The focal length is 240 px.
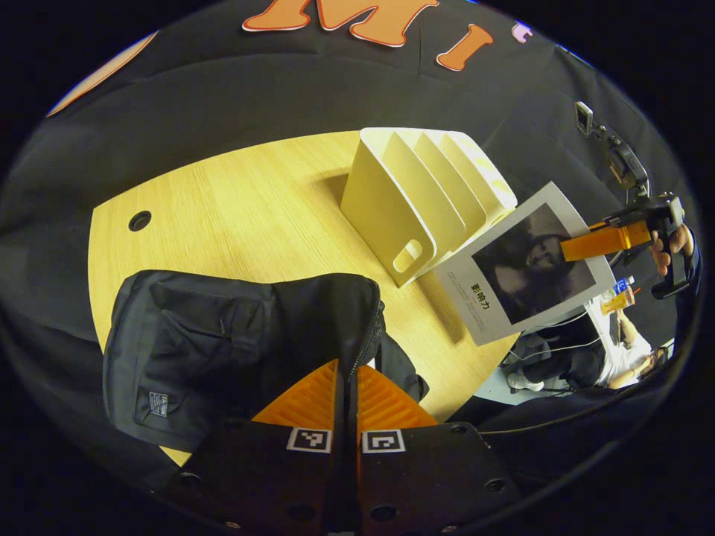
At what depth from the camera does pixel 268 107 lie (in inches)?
16.02

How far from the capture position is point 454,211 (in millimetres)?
350

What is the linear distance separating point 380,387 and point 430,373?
0.310 meters

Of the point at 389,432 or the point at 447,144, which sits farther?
the point at 447,144

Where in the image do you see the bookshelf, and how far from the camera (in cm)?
[404,202], 31.5 cm

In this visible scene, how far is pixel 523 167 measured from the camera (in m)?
0.901

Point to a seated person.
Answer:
(613,357)

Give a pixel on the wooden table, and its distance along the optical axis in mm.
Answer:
[241, 202], 428 mm

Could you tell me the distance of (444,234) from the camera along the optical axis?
39.0cm

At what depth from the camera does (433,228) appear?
40.3cm

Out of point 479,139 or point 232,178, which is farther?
point 479,139

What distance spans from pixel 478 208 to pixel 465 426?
1.413 ft

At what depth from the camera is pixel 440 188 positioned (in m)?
0.352

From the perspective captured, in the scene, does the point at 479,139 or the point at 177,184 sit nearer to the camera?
the point at 177,184

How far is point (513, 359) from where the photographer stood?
126.0 cm

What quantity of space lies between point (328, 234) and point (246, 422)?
0.404m

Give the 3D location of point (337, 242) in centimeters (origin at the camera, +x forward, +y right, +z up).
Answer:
(43.7, -3.6, 5.4)

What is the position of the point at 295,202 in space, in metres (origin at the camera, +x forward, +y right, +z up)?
(0.461, -0.126, 0.154)

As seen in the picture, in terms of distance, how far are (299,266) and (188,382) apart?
277 millimetres

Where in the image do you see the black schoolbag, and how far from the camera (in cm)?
(203, 351), 25.9 cm

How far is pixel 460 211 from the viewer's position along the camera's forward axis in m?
0.431
